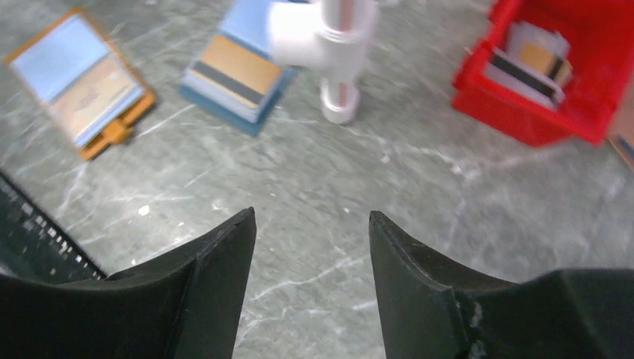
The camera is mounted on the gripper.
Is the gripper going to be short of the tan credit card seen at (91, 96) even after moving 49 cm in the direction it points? No.
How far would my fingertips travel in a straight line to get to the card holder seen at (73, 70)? It's 37.5 cm.
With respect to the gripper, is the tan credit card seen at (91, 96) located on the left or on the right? left
